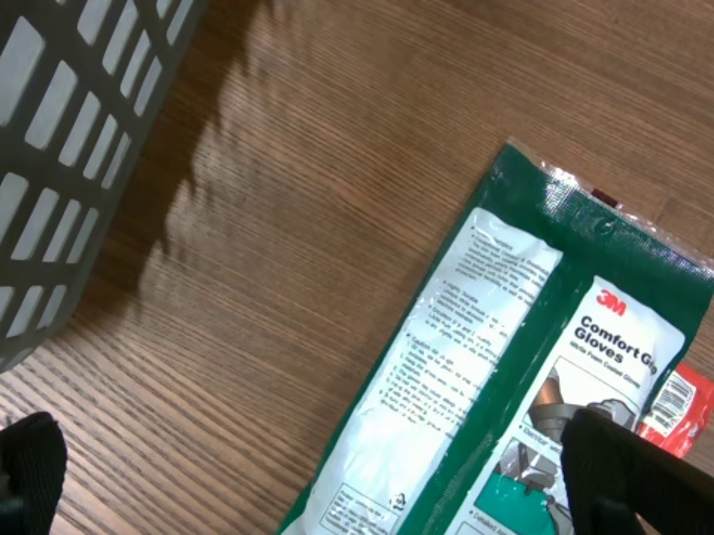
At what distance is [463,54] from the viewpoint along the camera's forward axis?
281 mm

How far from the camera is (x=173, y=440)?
0.817ft

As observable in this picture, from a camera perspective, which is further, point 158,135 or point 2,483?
point 158,135

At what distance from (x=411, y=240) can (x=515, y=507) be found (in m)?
0.14

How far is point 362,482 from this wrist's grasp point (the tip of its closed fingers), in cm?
15.9

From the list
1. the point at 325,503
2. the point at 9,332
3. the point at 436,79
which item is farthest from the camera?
the point at 436,79

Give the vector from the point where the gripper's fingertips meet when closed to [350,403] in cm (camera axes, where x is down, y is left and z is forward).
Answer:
(3.9, -0.5, 16.3)

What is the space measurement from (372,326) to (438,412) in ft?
0.18

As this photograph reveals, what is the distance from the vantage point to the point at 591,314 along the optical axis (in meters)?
0.26

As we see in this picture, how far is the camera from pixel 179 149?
0.26 meters

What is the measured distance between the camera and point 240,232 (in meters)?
0.26

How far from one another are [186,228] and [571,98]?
229mm

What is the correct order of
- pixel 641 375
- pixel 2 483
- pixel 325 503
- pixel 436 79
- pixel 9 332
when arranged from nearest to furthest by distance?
pixel 2 483 → pixel 9 332 → pixel 325 503 → pixel 641 375 → pixel 436 79

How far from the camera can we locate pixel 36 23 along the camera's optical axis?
11.8 cm

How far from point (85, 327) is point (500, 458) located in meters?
0.23

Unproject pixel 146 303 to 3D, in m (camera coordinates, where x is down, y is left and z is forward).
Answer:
(0.020, 0.114, 0.253)

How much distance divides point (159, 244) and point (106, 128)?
3.39 inches

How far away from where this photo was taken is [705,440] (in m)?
0.27

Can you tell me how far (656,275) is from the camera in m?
0.27

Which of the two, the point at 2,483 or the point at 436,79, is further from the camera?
the point at 436,79

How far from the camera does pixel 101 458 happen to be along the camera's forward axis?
245 mm

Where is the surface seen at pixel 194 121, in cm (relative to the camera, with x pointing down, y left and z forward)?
(-8.2, 9.1, 26.3)

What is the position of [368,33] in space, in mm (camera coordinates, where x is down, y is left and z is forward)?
(-134, -6, 277)

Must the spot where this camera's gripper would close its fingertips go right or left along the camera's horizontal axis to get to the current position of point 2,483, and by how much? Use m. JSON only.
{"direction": "left", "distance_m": 0.047}

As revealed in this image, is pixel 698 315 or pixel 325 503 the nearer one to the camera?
pixel 325 503

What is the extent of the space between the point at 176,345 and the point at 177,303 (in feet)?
0.07

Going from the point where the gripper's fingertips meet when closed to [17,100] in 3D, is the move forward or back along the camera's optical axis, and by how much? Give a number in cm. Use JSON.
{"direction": "forward", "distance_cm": 2.7}
